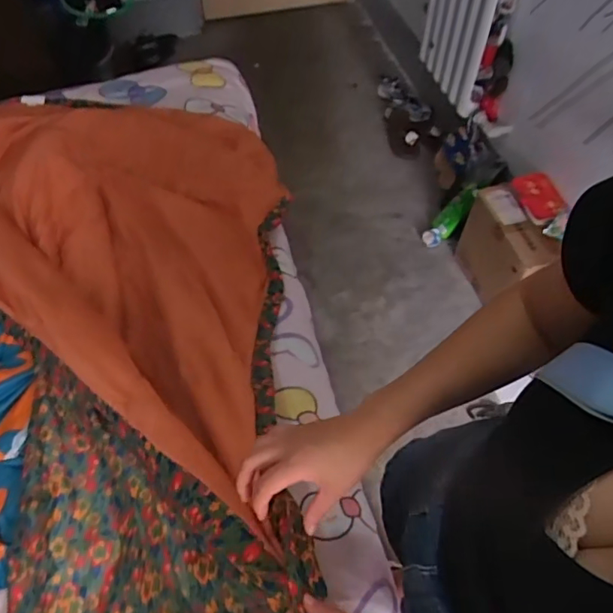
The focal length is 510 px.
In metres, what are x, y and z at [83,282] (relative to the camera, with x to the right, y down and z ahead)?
(-0.441, -0.047, 1.006)

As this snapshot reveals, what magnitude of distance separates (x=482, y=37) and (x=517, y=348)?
199.3 cm

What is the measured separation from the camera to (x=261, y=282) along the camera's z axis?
1.141m

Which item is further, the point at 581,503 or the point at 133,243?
the point at 133,243

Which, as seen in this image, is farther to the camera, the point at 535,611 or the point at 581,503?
the point at 535,611

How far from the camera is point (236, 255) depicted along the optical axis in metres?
1.166

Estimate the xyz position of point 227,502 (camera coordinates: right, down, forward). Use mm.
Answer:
(-87, 215, 556)

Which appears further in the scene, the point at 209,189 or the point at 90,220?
the point at 209,189

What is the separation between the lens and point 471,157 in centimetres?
206.5

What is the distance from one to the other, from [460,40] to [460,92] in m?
0.211

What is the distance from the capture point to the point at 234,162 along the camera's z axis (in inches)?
52.83

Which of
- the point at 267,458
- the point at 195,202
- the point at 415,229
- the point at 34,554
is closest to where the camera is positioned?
the point at 267,458

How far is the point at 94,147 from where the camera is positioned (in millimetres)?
1255

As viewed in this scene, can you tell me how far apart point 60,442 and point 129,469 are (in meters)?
0.167

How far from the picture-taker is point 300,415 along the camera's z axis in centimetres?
96.4

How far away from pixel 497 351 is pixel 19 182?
118.7 cm

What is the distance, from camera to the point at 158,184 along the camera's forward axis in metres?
1.267

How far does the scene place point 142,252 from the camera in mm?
1116

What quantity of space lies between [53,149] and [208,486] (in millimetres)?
1002

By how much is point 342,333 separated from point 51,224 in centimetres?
95.3

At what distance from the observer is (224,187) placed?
1.271 meters

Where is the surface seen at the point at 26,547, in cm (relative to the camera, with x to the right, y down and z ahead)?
(-43.6, 37.5, 78.6)

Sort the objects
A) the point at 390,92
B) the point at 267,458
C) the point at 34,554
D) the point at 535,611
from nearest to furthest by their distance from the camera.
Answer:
1. the point at 535,611
2. the point at 267,458
3. the point at 34,554
4. the point at 390,92
